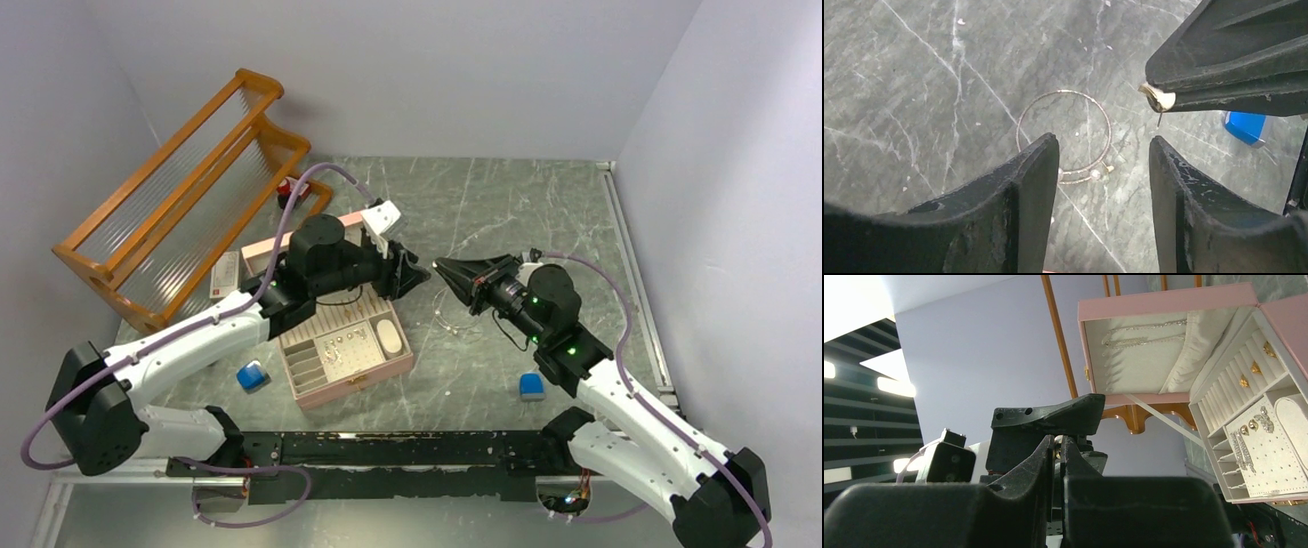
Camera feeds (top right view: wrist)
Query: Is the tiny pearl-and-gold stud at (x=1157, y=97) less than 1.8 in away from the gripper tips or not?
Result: Yes
